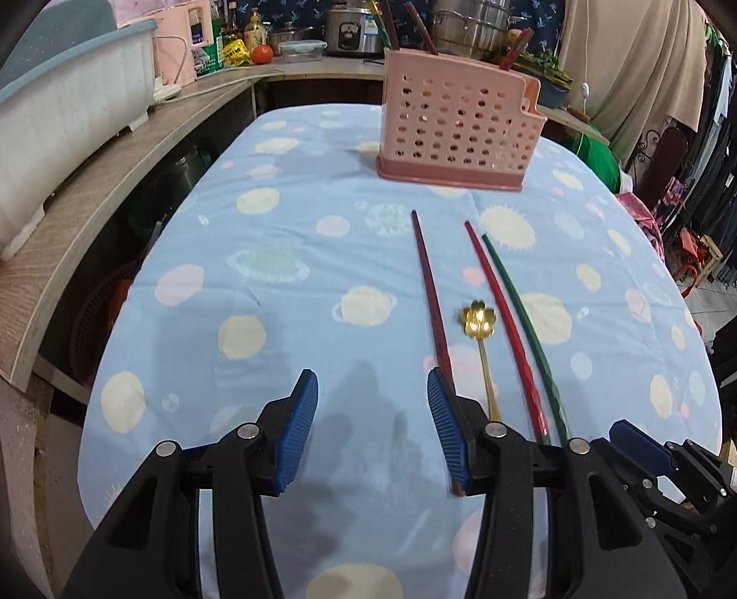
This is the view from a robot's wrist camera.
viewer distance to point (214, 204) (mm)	266
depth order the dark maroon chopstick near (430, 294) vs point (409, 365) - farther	dark maroon chopstick near (430, 294)
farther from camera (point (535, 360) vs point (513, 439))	point (535, 360)
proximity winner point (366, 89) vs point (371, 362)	point (371, 362)
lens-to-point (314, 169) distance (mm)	311
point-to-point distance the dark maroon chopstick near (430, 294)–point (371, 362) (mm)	69
